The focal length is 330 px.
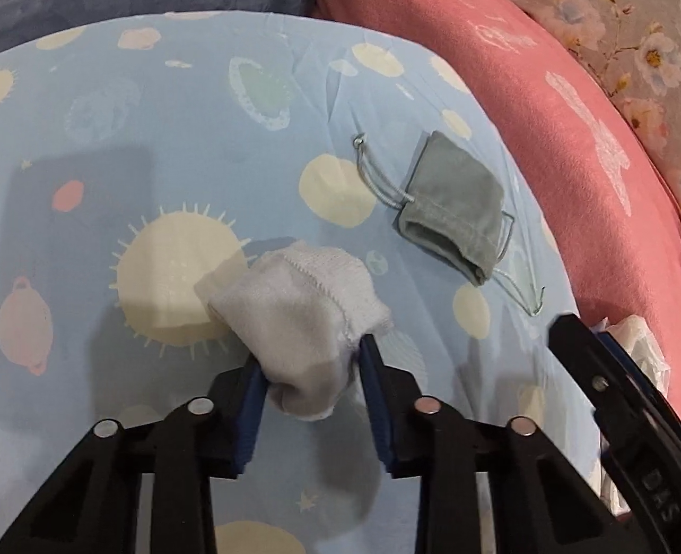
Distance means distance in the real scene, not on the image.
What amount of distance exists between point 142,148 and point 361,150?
0.129 meters

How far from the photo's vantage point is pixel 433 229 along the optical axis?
0.565 feet

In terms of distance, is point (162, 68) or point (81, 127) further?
point (162, 68)

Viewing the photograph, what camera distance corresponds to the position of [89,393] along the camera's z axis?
9.9cm

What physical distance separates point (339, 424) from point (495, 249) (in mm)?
140

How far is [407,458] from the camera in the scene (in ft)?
0.225

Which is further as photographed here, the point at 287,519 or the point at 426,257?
the point at 426,257

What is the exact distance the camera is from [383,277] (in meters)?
0.169

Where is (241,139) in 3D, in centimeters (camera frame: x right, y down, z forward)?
(-5.4, -7.5, 16.2)

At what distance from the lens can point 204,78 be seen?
166 millimetres

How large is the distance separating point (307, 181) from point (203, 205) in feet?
0.188

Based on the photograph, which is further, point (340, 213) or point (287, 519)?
point (340, 213)

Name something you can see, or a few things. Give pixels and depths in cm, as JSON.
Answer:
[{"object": "grey drawstring pouch", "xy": [455, 211], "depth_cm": 18.8}, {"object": "light blue planet-print sheet", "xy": [99, 232], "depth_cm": 11.9}, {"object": "bunched white sock", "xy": [302, 317], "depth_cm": 11.1}]

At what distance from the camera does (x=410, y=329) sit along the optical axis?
0.544 ft

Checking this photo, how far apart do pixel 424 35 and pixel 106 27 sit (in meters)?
0.363

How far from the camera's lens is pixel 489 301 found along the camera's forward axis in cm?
19.5

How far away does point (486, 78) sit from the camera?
0.308 meters

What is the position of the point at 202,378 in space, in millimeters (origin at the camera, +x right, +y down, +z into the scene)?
(-56, 43, 121)
